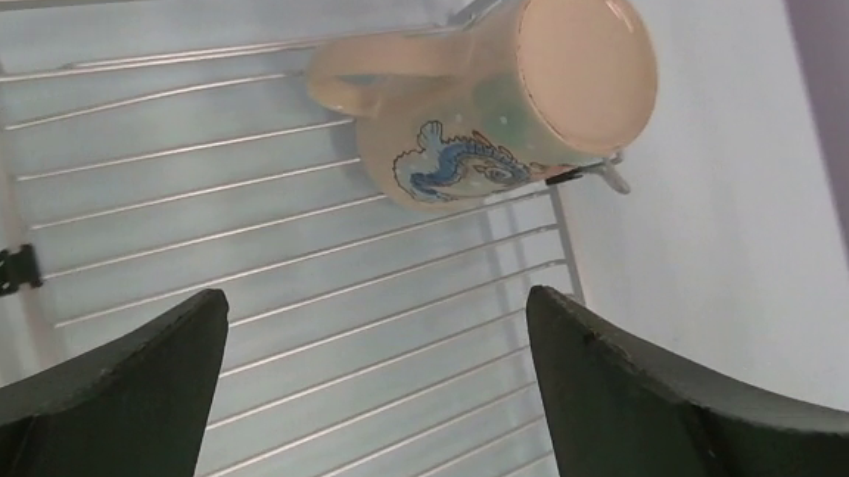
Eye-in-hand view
the beige mug at 487,109 - width = 0.076 meters
object length the beige mug at 487,109 = 0.155 meters
the beige mug at 487,109 depth from viewpoint = 0.234 meters
